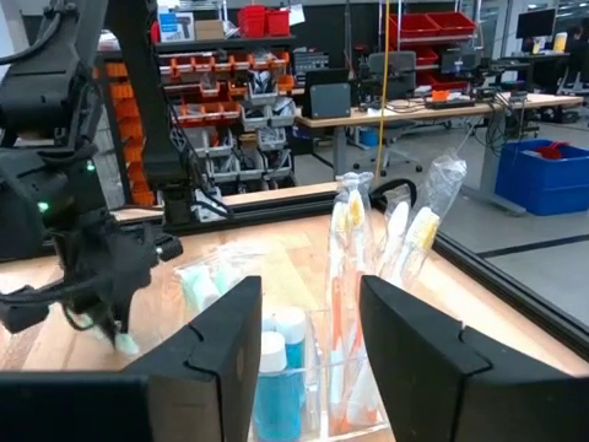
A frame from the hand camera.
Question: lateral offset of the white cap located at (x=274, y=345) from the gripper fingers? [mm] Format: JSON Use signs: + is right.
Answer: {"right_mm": -10}

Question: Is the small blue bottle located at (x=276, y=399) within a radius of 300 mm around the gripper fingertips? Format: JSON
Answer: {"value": true}

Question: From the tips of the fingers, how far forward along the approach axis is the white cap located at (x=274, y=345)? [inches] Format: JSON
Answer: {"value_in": 5.3}

